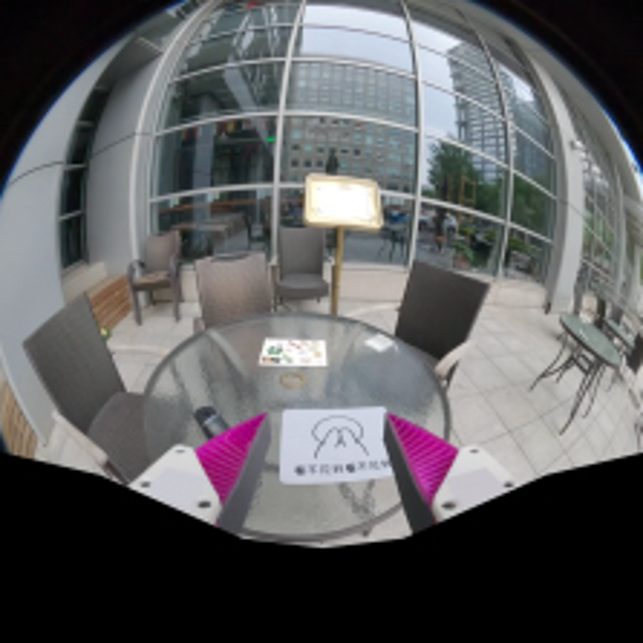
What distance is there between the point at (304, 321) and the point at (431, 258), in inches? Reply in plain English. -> The estimated distance from the point at (431, 258) to the point at (304, 321) is 117.4 in.
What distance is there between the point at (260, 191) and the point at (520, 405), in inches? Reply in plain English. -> The estimated distance from the point at (520, 405) to the point at (260, 191) is 142.0 in.
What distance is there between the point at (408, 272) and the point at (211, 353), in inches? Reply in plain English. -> The estimated distance from the point at (211, 353) to the point at (408, 272) is 119.2 in.
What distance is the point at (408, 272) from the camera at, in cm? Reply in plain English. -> Measured from the camera, the point at (408, 272) is 328.1 cm away.
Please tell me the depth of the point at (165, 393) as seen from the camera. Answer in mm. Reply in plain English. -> The distance between the lens and the point at (165, 393) is 608 mm.
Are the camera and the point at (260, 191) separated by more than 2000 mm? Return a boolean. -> true
